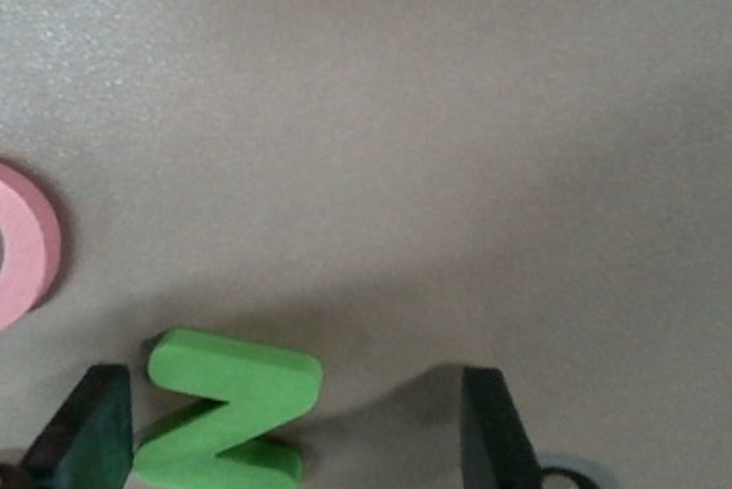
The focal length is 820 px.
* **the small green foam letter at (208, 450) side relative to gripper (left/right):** left
